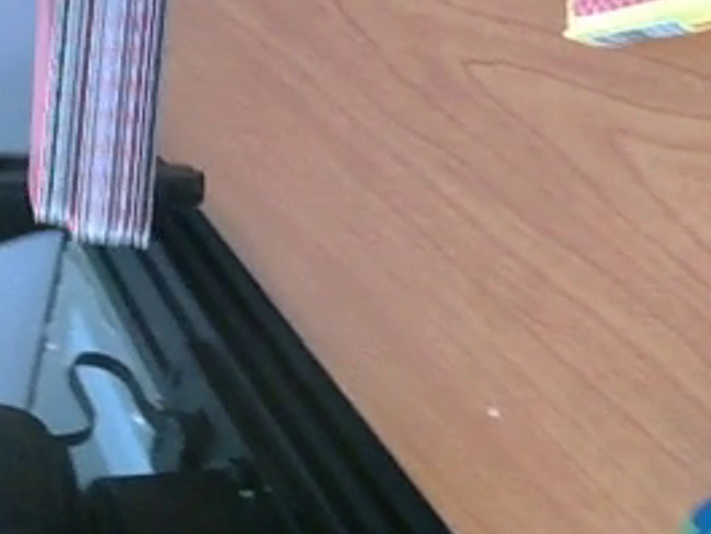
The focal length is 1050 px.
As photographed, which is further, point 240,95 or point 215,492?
point 240,95

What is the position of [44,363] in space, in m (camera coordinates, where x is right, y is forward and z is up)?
(-0.201, 0.675, -0.062)

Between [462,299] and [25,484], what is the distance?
0.498 ft

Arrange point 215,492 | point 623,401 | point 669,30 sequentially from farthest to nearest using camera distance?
point 215,492 → point 623,401 → point 669,30

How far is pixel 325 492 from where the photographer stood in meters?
0.38

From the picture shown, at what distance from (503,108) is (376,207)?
69 mm

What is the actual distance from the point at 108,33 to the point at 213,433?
13.23 inches

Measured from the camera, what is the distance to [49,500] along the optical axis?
0.34m

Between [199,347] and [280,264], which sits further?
[199,347]

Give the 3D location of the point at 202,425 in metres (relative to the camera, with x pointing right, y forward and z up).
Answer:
(-0.065, 0.451, -0.066)

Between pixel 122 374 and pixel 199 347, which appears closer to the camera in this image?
pixel 199 347

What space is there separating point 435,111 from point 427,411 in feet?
0.30

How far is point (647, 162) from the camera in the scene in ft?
0.84

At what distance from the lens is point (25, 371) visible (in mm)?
693

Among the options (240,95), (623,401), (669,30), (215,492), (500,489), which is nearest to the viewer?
(669,30)

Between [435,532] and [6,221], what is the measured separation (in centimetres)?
19.6

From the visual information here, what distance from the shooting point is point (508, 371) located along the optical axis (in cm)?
29.8

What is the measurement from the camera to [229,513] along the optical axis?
1.281 ft

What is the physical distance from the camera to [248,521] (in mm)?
393

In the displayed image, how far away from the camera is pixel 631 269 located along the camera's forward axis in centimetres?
26.2

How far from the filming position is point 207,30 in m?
0.48

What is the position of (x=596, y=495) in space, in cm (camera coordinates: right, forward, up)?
(5.9, 27.0, -5.6)

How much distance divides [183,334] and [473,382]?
0.643 ft
